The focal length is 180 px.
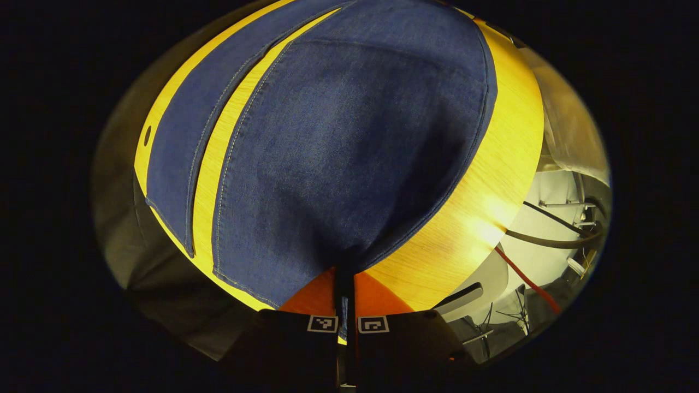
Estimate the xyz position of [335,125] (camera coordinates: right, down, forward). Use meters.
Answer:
(-0.010, -0.058, 0.112)

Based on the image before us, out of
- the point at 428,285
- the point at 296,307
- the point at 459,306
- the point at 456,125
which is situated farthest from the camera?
the point at 459,306

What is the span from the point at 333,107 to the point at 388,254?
0.128 metres

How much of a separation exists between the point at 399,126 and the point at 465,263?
0.483 ft

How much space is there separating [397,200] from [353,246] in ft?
0.171

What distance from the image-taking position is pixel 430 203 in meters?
0.112

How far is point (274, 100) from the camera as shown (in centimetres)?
11.3

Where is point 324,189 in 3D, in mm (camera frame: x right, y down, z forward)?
(-18, -7, 123)

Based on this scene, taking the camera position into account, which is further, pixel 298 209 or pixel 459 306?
pixel 459 306

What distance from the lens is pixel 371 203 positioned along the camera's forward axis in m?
0.121

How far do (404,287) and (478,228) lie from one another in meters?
0.090

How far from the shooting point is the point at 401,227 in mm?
119

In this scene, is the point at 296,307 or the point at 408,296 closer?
the point at 296,307

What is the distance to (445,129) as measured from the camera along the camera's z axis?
0.100 meters

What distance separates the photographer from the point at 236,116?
0.123 metres

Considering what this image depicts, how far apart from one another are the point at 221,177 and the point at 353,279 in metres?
0.157

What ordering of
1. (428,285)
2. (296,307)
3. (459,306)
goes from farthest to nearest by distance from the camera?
(459,306) → (428,285) → (296,307)

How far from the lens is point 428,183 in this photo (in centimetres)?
11.1

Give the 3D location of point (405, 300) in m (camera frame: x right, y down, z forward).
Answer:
(0.056, 0.116, 0.141)

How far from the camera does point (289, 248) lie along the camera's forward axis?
0.451 ft

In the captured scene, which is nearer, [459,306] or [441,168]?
[441,168]

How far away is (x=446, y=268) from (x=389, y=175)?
0.364ft

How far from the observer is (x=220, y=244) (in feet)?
0.499
